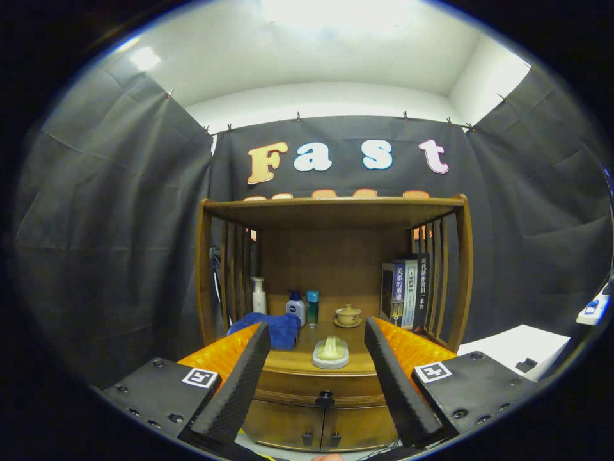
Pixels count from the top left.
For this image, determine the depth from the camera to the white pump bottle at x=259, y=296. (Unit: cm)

Roughly 63.6 cm from the viewpoint.

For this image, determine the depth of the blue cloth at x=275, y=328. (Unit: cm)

Roughly 48.0 cm from the viewpoint.

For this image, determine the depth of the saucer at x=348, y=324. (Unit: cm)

Roughly 58.9 cm from the viewpoint.

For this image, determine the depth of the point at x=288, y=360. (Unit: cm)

Roughly 38.2 cm from the viewpoint.

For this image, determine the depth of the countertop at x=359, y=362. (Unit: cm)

Roughly 36.6 cm from the viewpoint.

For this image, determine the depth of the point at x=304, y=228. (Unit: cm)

Roughly 68.5 cm from the viewpoint.

